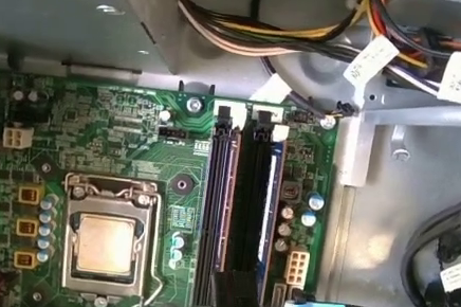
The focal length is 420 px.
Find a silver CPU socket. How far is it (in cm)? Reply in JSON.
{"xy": [111, 212], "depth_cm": 22.7}
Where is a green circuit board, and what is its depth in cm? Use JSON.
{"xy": [99, 129], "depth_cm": 22.6}
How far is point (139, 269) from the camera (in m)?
0.231
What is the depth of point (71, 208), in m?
0.227
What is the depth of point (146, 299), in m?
0.238
